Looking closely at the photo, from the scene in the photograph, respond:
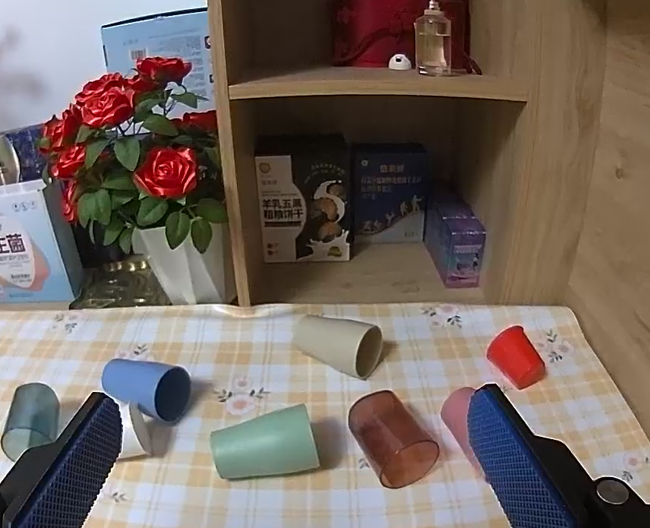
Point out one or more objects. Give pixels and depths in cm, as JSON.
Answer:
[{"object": "brown cup", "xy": [393, 447], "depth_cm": 42.9}, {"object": "green cup", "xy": [266, 442], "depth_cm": 44.5}]

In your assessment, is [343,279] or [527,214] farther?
[343,279]

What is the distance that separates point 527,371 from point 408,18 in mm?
572

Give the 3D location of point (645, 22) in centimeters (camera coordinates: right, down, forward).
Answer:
(41.3, -30.5, 43.5)

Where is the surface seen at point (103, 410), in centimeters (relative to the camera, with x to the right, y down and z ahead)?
(-5.3, 3.5, 10.0)

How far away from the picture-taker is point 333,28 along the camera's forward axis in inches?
30.38

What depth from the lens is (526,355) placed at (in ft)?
1.882

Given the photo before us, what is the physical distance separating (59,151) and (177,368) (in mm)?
360

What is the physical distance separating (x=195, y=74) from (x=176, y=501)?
0.727m

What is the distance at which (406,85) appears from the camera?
1.880 ft

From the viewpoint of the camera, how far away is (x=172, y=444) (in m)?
0.502

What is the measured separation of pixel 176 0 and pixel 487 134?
658 mm

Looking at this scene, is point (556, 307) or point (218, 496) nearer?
point (218, 496)

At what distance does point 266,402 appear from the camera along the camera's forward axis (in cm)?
56.8

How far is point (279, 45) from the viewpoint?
0.840m

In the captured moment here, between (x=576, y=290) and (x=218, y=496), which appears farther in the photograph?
(x=576, y=290)

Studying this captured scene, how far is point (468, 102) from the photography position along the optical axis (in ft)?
2.690

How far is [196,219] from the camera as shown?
0.601 metres
